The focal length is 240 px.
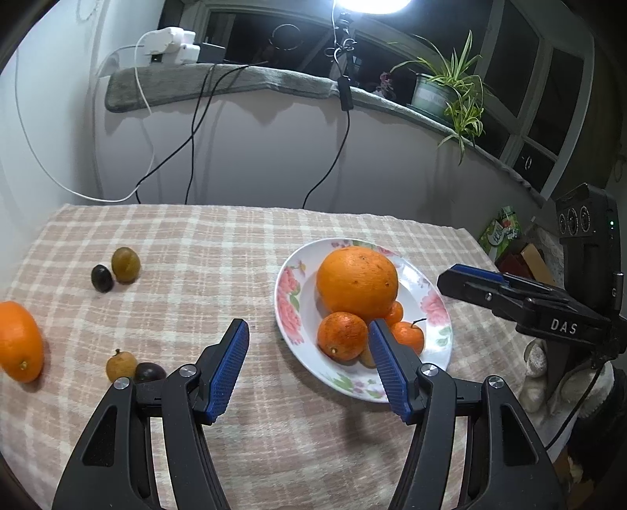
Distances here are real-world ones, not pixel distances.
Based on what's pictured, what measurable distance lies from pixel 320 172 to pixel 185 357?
17.28 inches

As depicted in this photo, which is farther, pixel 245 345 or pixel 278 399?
pixel 278 399

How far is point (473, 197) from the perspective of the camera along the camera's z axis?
0.629m

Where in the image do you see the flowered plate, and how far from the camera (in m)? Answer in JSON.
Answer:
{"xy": [282, 298], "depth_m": 0.195}

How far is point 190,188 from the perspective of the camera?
1.467 ft

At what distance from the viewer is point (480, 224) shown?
0.728m

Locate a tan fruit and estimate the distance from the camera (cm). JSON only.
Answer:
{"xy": [120, 365], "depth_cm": 12.1}

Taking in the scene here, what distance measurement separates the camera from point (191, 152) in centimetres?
39.2

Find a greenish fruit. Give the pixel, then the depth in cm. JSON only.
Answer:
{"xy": [125, 264], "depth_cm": 18.4}

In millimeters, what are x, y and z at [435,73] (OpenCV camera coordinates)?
(327, -479, 414)

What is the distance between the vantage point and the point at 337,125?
42.0 cm

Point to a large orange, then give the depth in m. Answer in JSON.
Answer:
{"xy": [356, 282], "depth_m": 0.188}

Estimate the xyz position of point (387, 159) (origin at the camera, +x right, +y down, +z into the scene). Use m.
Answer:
(0.180, -0.229, 0.496)

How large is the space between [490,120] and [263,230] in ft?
6.483

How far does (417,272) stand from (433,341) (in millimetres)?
87

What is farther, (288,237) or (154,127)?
(154,127)

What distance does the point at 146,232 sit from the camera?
0.245 m

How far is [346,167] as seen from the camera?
1.620 feet

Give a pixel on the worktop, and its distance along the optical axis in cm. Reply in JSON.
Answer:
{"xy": [196, 243], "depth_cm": 25.6}

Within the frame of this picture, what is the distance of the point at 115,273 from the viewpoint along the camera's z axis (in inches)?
7.12

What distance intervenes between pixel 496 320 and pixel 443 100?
51.5 cm

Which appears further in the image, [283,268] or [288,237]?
[288,237]

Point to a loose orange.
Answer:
[19, 341]
